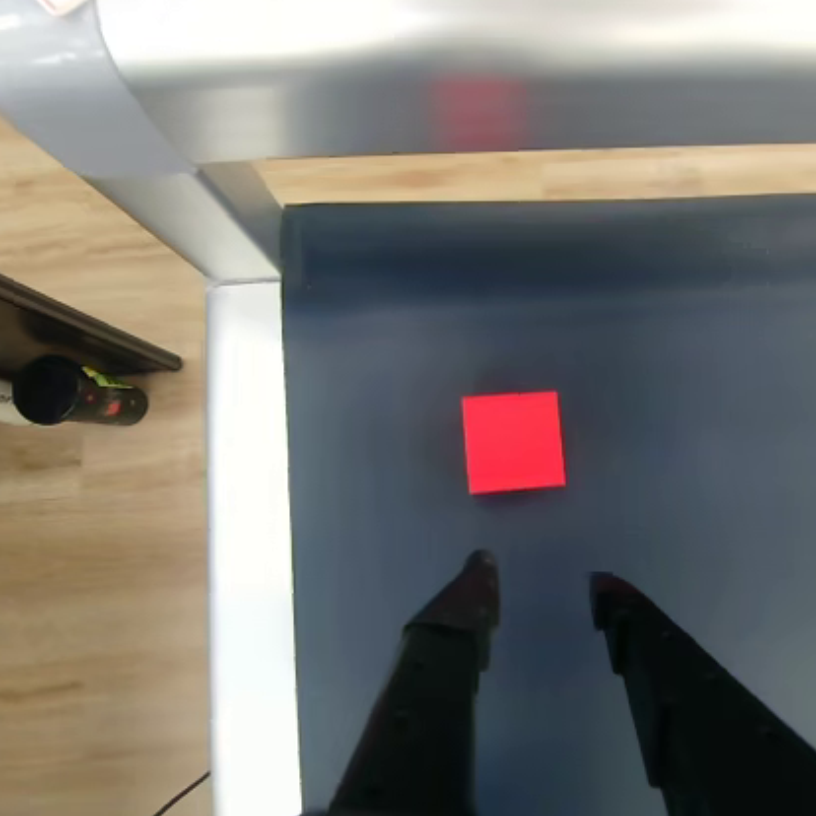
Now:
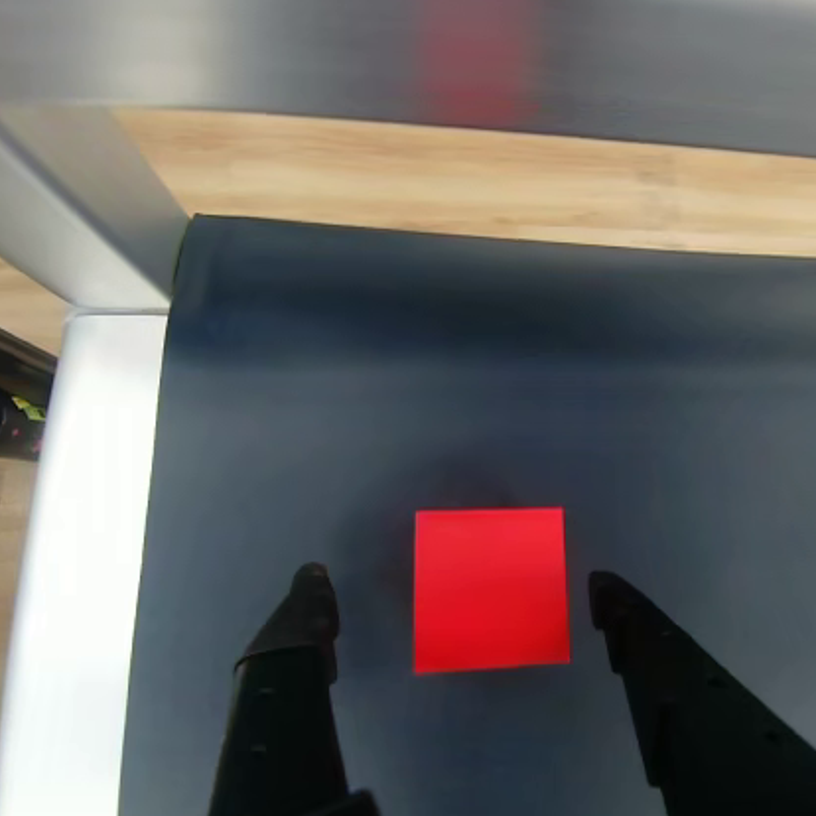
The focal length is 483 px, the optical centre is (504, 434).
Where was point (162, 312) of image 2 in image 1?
[276, 279]
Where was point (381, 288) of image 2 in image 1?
[431, 248]
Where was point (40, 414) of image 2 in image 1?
[111, 380]
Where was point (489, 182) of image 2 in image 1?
hidden
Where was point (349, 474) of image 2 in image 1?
[422, 391]
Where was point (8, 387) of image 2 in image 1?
[77, 358]
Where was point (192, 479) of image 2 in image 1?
[313, 400]
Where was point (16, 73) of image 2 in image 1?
[217, 133]
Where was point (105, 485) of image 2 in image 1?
[255, 408]
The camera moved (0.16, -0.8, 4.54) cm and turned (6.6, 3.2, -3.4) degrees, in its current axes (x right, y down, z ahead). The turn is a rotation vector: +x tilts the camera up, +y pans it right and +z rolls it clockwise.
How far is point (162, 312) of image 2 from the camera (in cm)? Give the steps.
Same point in image 1: (276, 279)
Lens distortion: small
Corrected for the turn = (276, 279) rotated by (-6.6, -3.2, 3.4) degrees = (258, 321)
Shift in x = 258 - 162 = 96 px
Pixels from centre = 258 - 504 = -246 px
Depth = (focal length * move right - pixels from centre * move ahead) / shift = (483 * 0.16 - (-246) * 4.54) / 96 = (77.28 - (-1116.84)) / 96 = 1194.12 / 96 = 12.4 cm
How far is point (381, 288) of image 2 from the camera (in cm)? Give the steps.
Same point in image 1: (431, 248)
Lens distortion: small
Corrected for the turn = (431, 248) rotated by (-6.6, -3.2, 3.4) degrees = (416, 303)
Shift in x = 416 - 381 = 35 px
Pixels from centre = 416 - 504 = -88 px
Depth = (focal length * move right - pixels from centre * move ahead) / shift = (483 * 0.16 - (-88) * 4.54) / 35 = (77.28 - (-399.52)) / 35 = 476.8 / 35 = 13.6 cm
